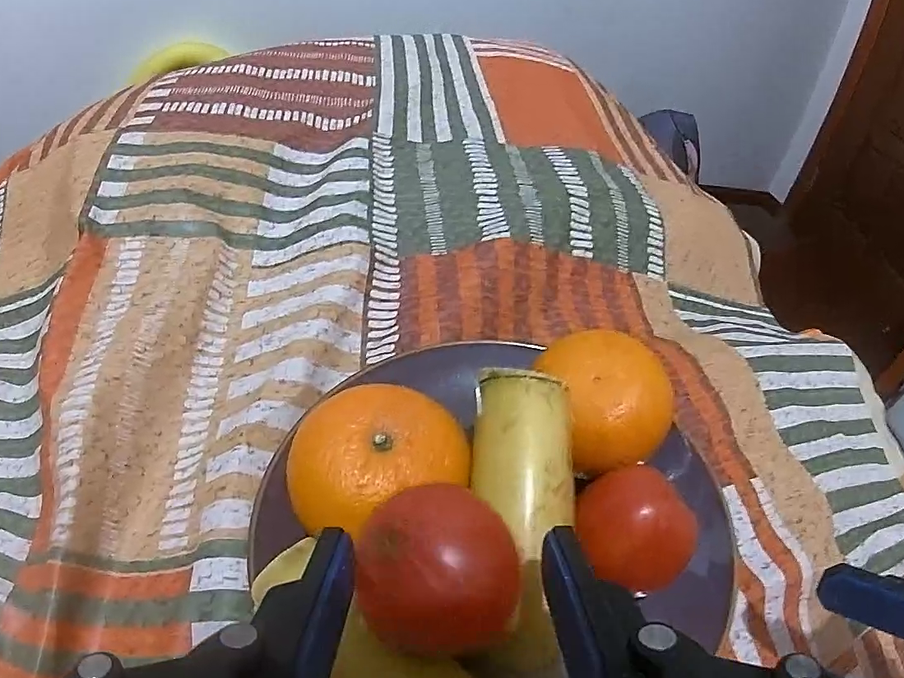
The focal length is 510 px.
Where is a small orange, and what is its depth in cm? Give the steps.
Pixel: (378, 439)
Opposite edges: (288, 492), (452, 415)
Apparent span = √((452 − 288)² + (492 − 415)²) = 181 px
Actual span ≈ 6.1 cm
Distance = focal length × actual span / apparent span = 510 × 6.1 / 181 = 17.2 cm
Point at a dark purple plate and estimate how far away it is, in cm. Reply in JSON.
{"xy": [694, 602], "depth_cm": 17.2}
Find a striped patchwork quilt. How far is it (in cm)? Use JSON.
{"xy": [233, 235], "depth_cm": 27.4}
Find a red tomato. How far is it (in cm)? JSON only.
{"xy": [438, 584], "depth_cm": 10.8}
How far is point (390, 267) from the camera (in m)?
0.28
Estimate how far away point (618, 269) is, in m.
0.32
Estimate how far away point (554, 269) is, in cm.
29.7
